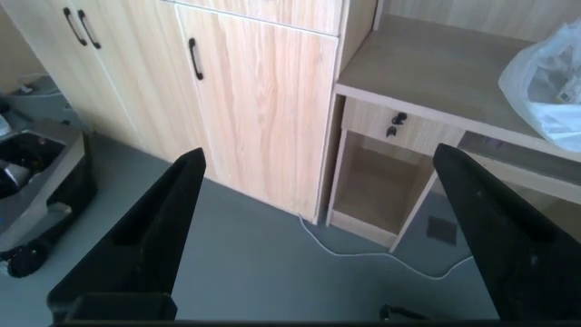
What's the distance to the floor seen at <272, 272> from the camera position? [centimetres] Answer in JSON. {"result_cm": 108.4}
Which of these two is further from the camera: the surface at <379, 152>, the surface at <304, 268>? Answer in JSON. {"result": "surface at <379, 152>"}
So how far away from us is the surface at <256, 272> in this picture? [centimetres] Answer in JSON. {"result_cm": 108.3}
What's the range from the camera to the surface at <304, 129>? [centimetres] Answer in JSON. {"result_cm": 86.3}
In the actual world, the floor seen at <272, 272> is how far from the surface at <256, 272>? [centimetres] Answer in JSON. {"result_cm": 5.9}
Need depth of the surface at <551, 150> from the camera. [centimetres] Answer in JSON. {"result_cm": 61.7}
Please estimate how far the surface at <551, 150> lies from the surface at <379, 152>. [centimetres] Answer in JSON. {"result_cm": 68.6}
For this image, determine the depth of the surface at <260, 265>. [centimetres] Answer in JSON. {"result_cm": 110.0}
